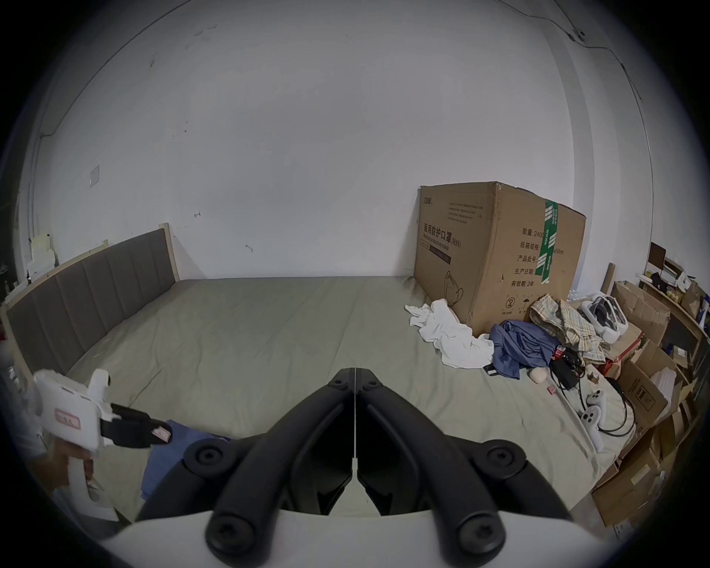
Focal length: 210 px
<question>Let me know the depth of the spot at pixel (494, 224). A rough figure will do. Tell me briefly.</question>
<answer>The spot at pixel (494, 224) appears at a camera distance of 470 millimetres.</answer>
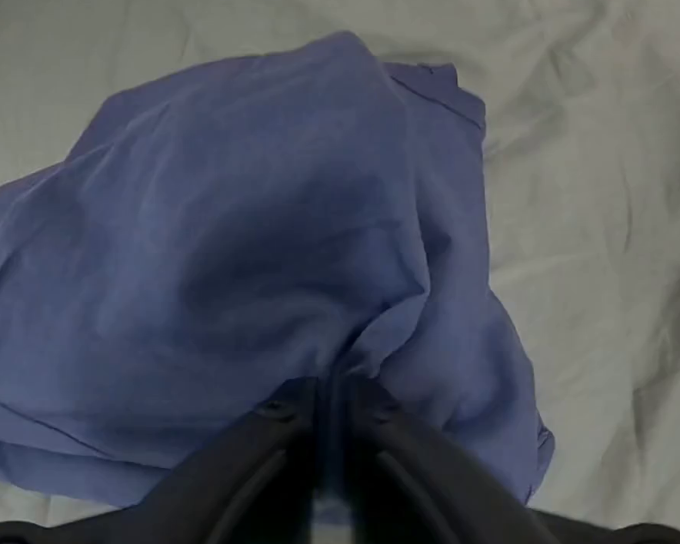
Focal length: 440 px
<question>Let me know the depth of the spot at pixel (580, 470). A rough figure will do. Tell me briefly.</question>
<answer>The spot at pixel (580, 470) appears at a camera distance of 126 millimetres.</answer>
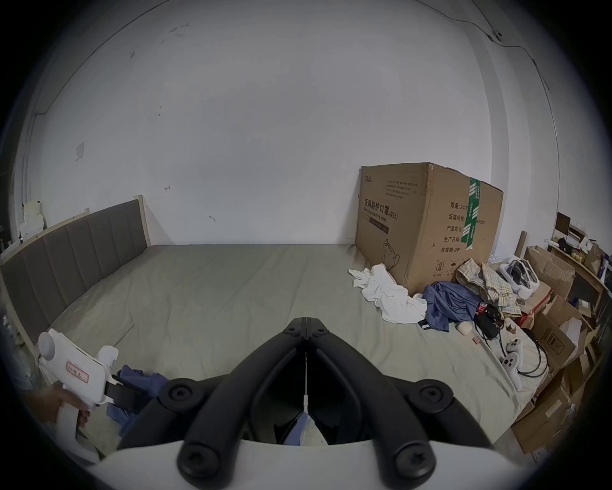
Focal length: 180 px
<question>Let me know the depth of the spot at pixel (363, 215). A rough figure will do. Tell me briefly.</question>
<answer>The spot at pixel (363, 215) appears at a camera distance of 1013 millimetres.</answer>
